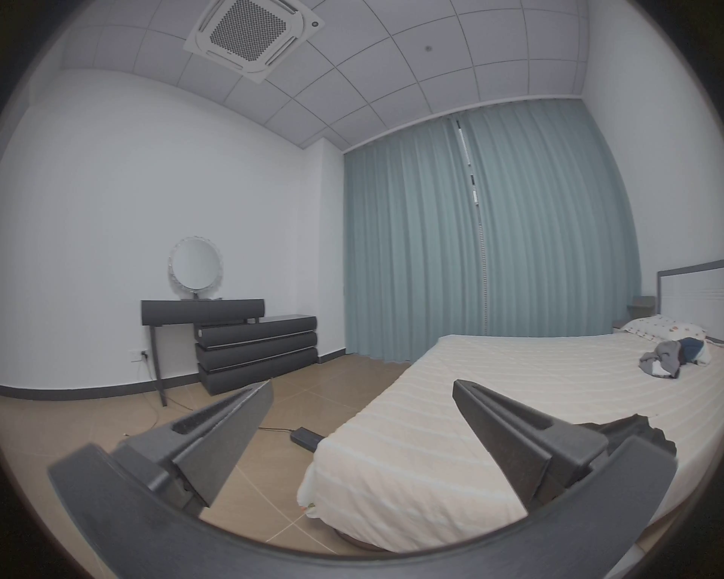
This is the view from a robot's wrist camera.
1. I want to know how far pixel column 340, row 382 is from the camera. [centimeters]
About 163.6 cm.
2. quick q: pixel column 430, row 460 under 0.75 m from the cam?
Yes.
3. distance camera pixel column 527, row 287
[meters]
About 1.420 m.
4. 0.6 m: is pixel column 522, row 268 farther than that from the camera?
Yes.
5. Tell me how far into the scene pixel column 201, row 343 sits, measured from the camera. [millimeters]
About 1235 mm.
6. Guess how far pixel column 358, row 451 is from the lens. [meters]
About 0.353 m.
